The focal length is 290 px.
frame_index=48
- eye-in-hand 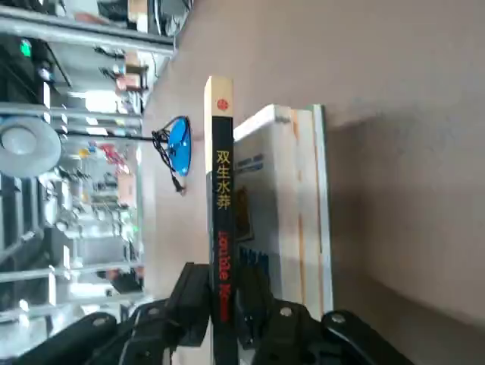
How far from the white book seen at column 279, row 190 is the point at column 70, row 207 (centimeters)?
417.5
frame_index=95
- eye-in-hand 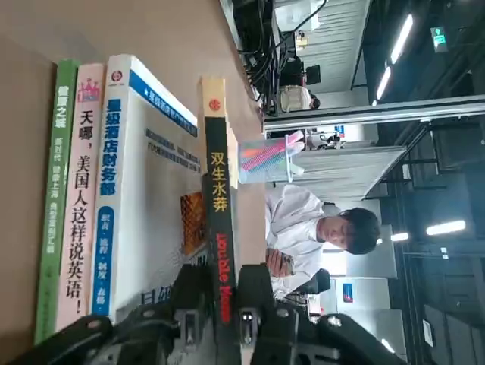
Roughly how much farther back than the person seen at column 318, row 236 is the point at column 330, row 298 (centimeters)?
464.5
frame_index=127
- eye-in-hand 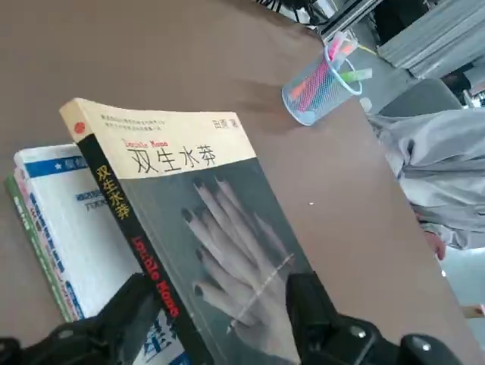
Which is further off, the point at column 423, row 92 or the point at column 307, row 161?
point at column 423, row 92
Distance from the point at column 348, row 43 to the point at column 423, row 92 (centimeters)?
84.1
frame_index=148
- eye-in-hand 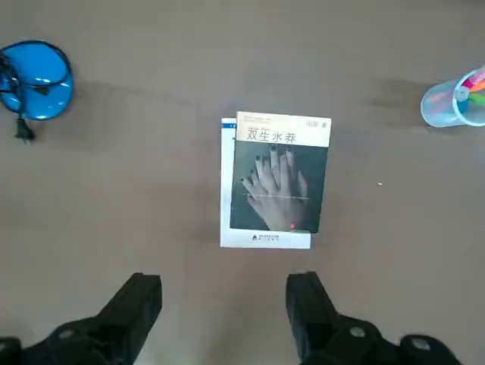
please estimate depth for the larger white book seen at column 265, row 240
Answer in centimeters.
55.7
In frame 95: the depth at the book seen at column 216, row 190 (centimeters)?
12.3
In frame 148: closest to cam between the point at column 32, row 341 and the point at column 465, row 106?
point at column 465, row 106
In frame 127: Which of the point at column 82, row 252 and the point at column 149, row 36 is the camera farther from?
point at column 149, row 36
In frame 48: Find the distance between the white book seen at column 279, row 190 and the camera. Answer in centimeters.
20.4
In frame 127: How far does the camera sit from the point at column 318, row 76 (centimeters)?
43.7
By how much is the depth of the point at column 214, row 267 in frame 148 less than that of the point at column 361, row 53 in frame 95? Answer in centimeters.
511.5
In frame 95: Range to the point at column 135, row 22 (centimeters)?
24.0
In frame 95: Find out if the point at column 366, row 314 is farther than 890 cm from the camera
No
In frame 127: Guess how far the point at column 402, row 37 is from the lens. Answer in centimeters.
428.2
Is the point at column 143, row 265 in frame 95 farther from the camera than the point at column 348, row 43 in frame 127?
No
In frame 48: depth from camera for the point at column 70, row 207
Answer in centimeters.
371.3
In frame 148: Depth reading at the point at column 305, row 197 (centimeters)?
53.5
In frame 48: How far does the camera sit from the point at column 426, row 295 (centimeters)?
15.3
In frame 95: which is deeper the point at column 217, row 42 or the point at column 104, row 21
point at column 217, row 42
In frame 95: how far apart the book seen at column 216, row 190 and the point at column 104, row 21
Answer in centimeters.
16.5
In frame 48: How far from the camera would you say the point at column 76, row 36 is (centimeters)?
73.7
